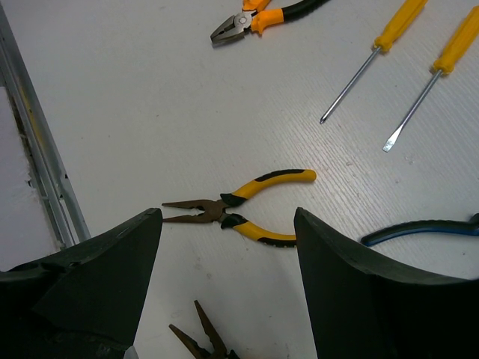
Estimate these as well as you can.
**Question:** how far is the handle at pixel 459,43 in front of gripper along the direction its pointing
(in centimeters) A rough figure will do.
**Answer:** 19 centimeters.

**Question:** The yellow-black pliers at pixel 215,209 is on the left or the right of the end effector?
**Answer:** Left.

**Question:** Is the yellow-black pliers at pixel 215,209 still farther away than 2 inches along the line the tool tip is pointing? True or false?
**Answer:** True.

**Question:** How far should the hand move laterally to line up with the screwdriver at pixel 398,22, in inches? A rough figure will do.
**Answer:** Right 6 inches.

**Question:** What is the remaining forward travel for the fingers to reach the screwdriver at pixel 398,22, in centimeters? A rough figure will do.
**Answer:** 22 centimeters.

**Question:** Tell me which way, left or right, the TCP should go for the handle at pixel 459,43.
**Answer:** Right.

